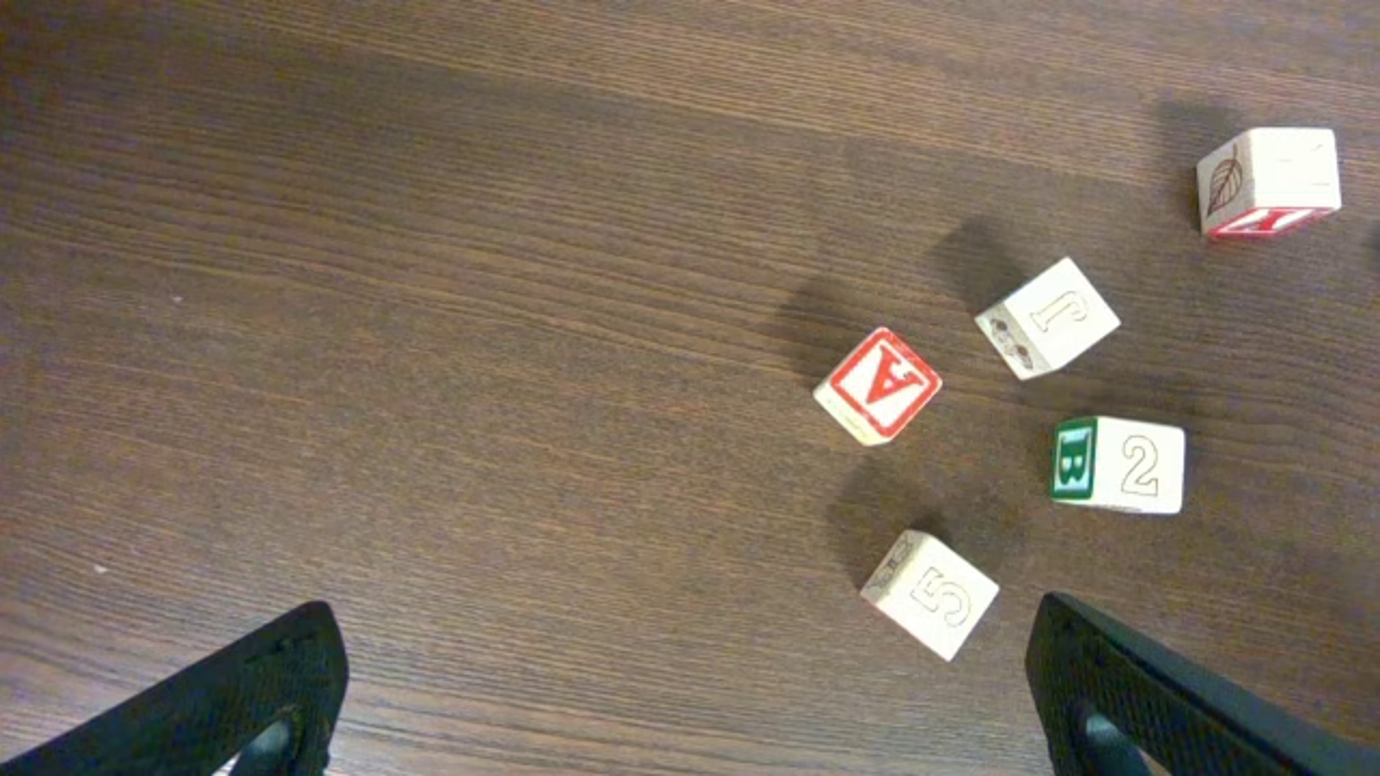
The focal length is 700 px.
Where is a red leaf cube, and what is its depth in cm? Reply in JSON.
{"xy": [1271, 182], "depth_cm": 25.3}
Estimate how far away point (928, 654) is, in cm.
25.9
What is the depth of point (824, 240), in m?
0.284
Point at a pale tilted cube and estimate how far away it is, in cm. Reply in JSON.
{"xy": [1044, 317], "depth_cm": 24.6}
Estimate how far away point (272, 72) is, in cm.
29.6
